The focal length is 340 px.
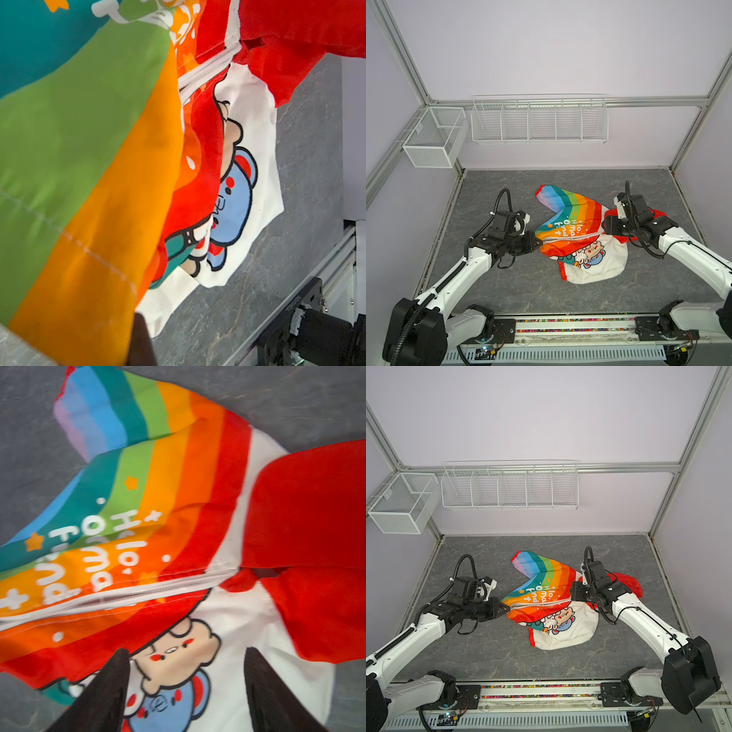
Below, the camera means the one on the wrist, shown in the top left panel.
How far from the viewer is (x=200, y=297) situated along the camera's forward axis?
35.8 cm

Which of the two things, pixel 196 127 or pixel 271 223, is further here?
pixel 271 223

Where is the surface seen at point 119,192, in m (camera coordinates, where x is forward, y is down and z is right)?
(0.082, 0.002, -0.016)

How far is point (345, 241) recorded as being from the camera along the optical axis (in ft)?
2.423

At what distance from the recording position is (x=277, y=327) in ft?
1.614

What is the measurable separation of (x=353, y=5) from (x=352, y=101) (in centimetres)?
45.2

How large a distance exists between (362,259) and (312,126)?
0.350 m

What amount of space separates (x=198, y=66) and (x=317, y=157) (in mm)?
374

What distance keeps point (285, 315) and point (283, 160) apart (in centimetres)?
19.2

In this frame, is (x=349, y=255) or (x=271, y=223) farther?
(x=349, y=255)

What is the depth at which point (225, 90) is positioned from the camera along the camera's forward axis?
0.327 metres

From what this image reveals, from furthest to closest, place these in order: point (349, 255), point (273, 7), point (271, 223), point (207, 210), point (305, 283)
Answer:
1. point (349, 255)
2. point (305, 283)
3. point (271, 223)
4. point (273, 7)
5. point (207, 210)

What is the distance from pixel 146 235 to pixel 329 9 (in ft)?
0.957

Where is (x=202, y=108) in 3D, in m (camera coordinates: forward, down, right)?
(0.281, -0.057, 0.013)

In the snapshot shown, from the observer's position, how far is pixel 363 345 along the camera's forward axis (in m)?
0.463

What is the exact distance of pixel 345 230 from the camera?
0.758 metres

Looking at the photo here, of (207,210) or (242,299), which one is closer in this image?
(207,210)

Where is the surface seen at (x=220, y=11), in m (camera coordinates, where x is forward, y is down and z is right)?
(0.304, -0.143, 0.032)

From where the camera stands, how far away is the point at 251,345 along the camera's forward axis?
0.457 metres

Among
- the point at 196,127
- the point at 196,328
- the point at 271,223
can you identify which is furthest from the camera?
the point at 271,223

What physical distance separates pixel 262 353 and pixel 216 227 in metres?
0.242

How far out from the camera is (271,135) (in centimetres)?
36.8

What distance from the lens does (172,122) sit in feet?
0.324
